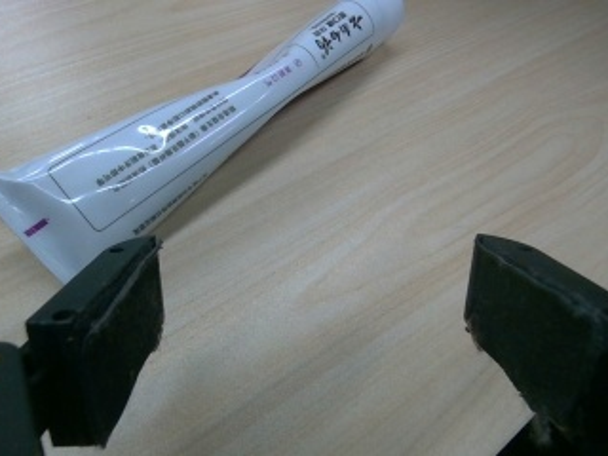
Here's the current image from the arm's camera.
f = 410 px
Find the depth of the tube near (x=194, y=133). 136 mm
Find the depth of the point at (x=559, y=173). 183 mm
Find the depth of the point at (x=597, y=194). 179 mm
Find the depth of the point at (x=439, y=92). 205 mm
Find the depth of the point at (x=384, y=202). 163 mm
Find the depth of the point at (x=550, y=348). 73 mm
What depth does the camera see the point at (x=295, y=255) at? 145 mm
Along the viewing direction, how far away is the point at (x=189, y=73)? 192 mm
